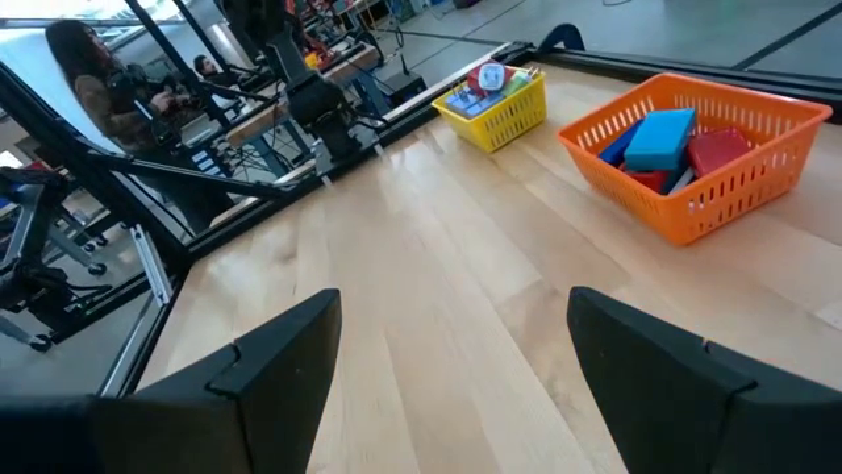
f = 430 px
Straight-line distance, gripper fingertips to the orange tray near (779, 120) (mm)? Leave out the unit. 303
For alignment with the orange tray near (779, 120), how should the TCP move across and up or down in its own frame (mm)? right: 230 / up: 28
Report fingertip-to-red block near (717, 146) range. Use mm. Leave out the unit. 295
